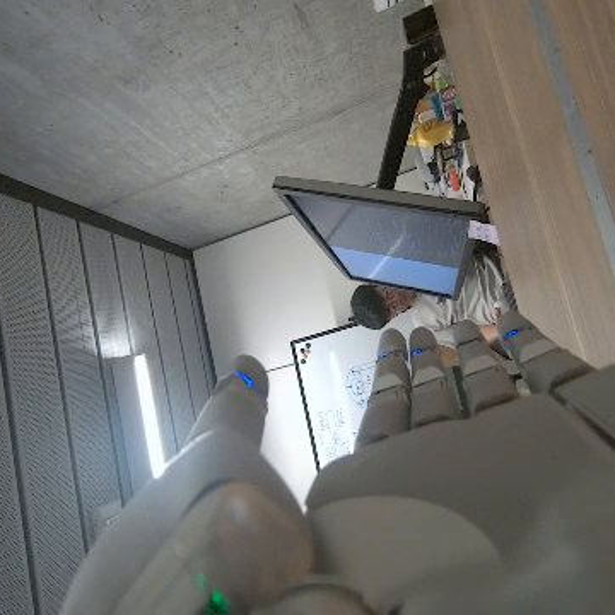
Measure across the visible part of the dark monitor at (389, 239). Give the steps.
True size ≈ 36.2 cm
Opposite edges: (306, 227), (471, 251)
Size in pixels = √((471 − 306)² + (251 − 227)²) = 167 px
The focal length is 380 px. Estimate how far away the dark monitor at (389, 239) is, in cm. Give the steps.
Depth = focal length × true size / size in pixels = 380 × 36.2 / 167 = 82.4 cm
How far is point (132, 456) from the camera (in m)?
1.722
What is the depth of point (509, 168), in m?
0.382
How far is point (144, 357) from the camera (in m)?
1.817
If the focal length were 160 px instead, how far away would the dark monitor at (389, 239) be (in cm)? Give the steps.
Depth = focal length × true size / size in pixels = 160 × 36.2 / 167 = 34.7 cm
